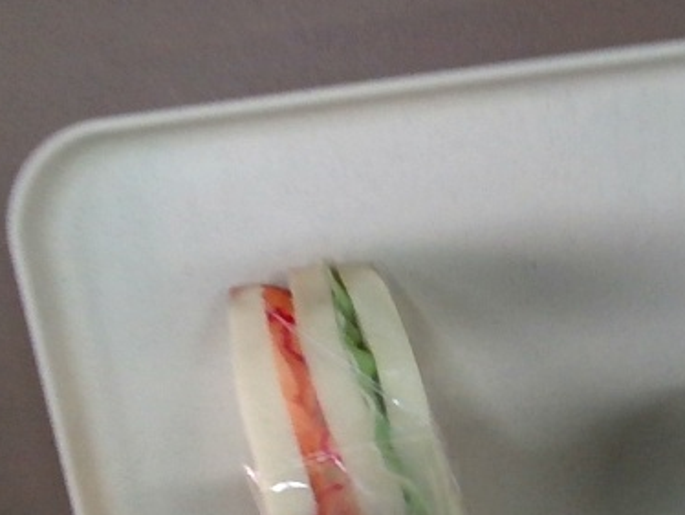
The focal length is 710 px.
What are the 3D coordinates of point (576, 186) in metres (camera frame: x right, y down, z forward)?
(0.071, -0.022, 0.215)

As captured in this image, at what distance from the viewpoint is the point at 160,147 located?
22.2 centimetres

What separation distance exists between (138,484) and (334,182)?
0.119 metres

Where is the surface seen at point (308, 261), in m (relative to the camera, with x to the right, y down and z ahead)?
(-0.010, 0.002, 0.223)

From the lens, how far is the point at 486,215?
218 millimetres

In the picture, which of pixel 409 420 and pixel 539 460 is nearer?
pixel 409 420

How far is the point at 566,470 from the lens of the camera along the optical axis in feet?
0.741

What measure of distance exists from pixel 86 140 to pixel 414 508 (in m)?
0.145

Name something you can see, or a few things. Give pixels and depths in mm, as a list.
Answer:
- cream tray [614, 200]: 215 mm
- sandwich [359, 495]: 166 mm

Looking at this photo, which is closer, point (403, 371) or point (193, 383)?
point (403, 371)

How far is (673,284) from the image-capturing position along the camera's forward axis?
0.217 meters

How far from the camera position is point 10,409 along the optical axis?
0.239 m

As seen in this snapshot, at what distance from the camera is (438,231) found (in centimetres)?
22.0

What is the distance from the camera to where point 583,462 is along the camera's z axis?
8.88 inches

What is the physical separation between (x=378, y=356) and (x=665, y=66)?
0.121 meters

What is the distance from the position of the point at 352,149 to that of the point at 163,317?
8.0 cm

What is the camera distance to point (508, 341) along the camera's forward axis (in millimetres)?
222
